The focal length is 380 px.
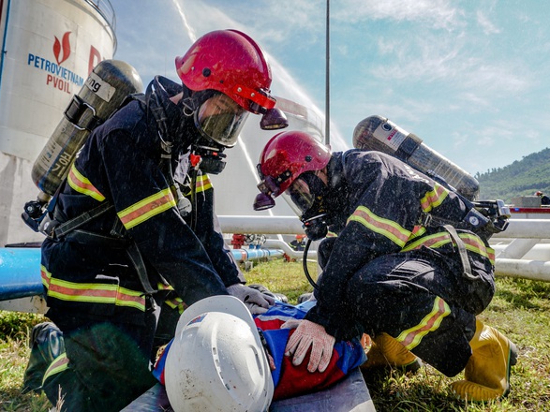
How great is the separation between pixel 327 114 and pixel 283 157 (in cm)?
972

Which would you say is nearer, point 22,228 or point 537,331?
point 537,331

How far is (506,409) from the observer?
5.44ft

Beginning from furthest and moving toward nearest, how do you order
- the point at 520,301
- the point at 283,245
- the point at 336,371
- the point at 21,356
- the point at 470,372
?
the point at 283,245
the point at 520,301
the point at 21,356
the point at 470,372
the point at 336,371

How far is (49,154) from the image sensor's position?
2.82 meters

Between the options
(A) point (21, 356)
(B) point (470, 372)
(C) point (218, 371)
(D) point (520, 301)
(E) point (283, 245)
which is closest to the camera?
(C) point (218, 371)

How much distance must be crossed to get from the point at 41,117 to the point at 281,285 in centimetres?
774

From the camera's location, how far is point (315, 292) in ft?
6.47

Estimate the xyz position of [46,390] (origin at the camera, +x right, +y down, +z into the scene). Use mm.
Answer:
(-1042, 843, 1713)

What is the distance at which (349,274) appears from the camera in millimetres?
1780

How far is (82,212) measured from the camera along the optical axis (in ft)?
6.30

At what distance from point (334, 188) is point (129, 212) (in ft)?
4.13

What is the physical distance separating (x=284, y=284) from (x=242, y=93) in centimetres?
403

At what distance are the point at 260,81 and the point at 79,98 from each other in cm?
151

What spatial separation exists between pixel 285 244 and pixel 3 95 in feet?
24.6

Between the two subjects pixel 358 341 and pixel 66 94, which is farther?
pixel 66 94

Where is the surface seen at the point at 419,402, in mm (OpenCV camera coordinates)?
(650, 884, 1742)

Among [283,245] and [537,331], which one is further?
[283,245]

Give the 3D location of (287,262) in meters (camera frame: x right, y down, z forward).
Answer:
(0.33, 1.55, 10.47)

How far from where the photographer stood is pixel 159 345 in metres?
2.46

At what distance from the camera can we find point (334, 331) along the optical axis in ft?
5.28

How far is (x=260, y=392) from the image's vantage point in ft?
3.96

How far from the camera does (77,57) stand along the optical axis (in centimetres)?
987
